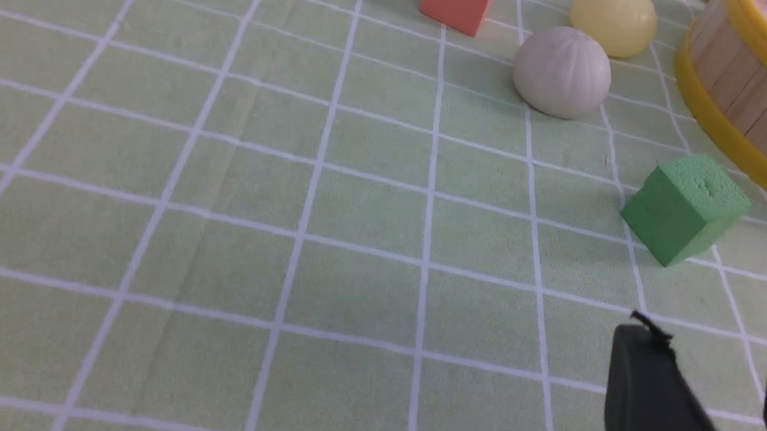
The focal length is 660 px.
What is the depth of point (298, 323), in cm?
21.9
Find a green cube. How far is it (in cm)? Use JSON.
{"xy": [689, 202], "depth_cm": 28.0}
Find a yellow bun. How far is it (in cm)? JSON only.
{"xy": [611, 6], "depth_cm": 38.8}
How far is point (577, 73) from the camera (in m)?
0.33
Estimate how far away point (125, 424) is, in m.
0.18
